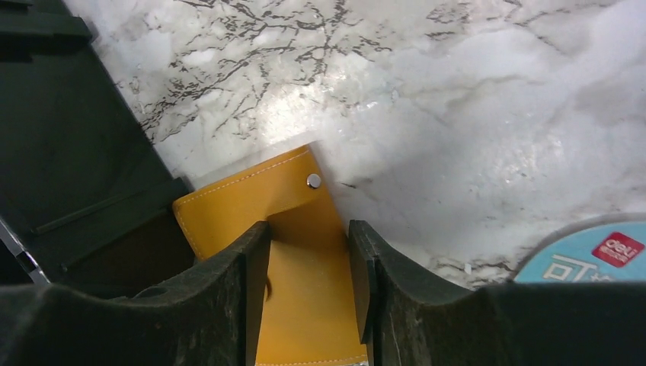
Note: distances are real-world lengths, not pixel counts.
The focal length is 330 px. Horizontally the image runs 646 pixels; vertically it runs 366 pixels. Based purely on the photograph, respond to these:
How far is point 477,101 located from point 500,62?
1.5 cm

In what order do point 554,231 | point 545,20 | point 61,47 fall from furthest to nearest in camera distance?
point 61,47
point 554,231
point 545,20

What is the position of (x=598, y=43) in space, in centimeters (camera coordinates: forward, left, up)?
(10.3, -8.6, 4.5)

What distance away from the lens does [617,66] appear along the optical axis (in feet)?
0.338

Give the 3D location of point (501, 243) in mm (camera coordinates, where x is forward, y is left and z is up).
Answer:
(134, -72, -24)

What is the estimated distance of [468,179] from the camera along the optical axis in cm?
13.0

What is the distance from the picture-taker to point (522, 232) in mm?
129

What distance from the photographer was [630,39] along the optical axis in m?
0.100

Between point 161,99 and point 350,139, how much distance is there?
10.0 centimetres

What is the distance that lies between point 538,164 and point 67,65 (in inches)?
8.03

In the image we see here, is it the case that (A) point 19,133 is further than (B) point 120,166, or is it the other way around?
(B) point 120,166

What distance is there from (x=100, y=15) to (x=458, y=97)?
17.3 centimetres

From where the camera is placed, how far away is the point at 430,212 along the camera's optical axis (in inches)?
5.49

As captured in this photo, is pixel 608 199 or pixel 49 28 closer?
pixel 608 199

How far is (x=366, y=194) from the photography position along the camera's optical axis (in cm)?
14.6

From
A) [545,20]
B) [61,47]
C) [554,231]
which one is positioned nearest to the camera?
[545,20]

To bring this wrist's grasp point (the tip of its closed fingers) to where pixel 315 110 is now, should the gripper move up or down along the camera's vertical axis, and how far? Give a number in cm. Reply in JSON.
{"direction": "up", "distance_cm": 5.0}

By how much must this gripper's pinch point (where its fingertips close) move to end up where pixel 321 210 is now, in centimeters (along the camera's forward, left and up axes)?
(0.1, -0.5, 0.7)

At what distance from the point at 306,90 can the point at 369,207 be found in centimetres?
5.8

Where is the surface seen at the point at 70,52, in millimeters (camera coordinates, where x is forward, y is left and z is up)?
(154, 121, 63)

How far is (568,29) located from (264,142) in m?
0.121

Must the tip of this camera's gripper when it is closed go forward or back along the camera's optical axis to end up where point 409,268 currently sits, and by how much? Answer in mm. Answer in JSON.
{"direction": "back", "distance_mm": 61}

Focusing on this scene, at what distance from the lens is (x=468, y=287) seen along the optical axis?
145mm

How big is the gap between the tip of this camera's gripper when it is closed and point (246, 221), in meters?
0.033

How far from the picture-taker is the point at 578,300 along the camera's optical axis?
3.3 centimetres

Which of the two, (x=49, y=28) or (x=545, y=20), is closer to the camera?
(x=545, y=20)

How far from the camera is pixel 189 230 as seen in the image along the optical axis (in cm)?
17.1
